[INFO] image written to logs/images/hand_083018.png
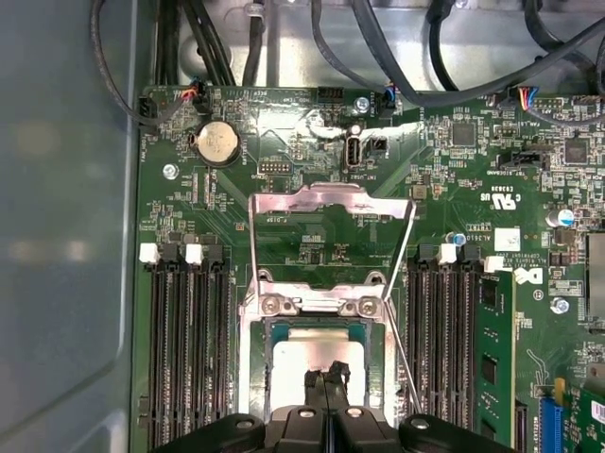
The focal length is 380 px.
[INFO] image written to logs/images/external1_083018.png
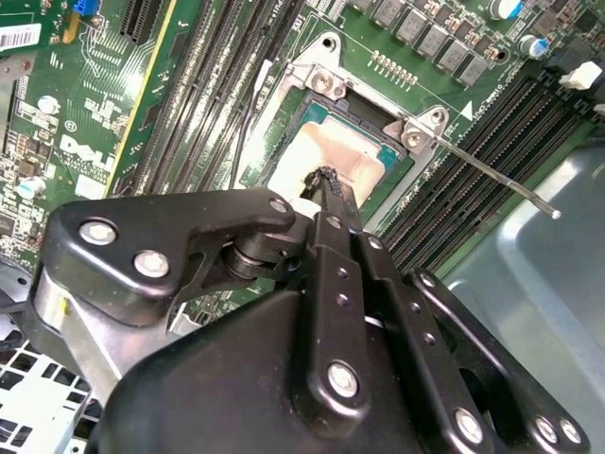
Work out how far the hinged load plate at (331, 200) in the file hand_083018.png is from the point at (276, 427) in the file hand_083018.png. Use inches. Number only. 3
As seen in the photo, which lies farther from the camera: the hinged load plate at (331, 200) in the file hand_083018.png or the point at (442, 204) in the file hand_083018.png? point at (442, 204) in the file hand_083018.png
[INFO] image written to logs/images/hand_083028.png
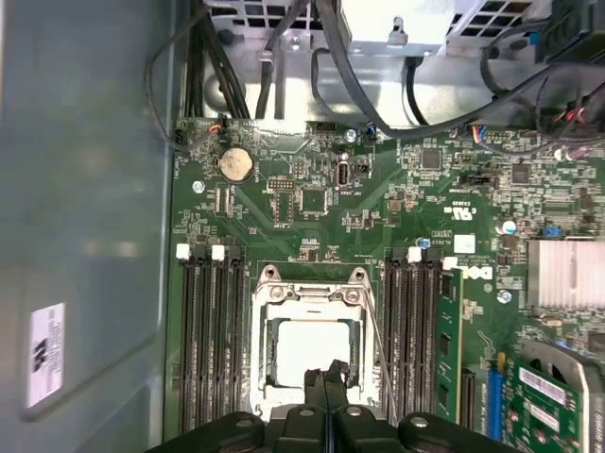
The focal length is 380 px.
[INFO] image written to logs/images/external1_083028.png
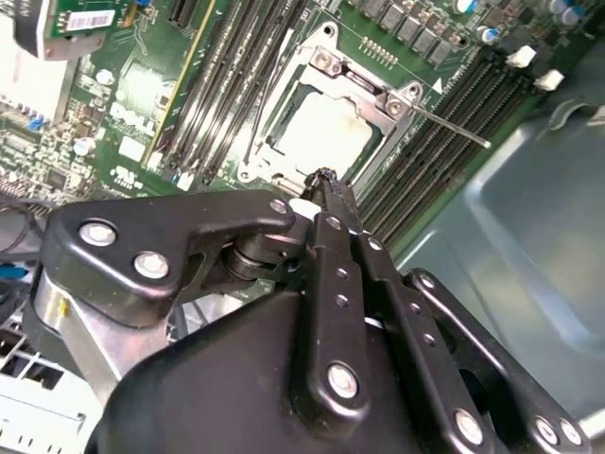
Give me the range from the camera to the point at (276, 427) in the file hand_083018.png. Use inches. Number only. 4
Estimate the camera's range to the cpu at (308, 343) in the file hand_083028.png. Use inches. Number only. 9
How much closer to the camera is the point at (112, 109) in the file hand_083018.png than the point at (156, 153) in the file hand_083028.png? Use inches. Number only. 2
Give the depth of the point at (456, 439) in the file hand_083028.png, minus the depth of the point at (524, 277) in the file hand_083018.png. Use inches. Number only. -3
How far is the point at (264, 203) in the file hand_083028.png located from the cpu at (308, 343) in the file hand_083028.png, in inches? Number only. 4
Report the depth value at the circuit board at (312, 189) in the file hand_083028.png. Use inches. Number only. 9
